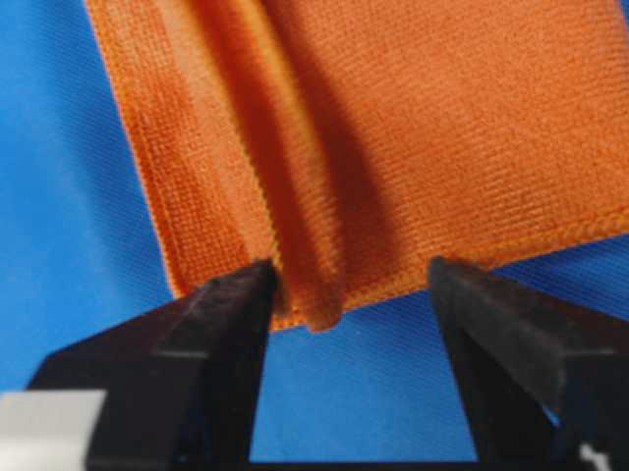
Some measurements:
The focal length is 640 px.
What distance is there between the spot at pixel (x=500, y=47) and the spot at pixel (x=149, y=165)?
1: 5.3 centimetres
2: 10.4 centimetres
2
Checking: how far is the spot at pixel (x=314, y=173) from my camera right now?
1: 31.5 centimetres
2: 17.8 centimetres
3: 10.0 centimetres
2
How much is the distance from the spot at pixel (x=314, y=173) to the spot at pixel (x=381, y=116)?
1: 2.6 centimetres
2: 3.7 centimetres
1
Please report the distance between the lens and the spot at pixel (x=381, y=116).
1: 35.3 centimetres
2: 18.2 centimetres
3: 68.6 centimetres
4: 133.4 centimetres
2
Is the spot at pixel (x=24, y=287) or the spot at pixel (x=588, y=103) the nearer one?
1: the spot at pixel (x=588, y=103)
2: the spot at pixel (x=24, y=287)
1
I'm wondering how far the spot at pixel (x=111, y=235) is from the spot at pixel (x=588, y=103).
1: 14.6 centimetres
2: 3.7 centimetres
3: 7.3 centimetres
1
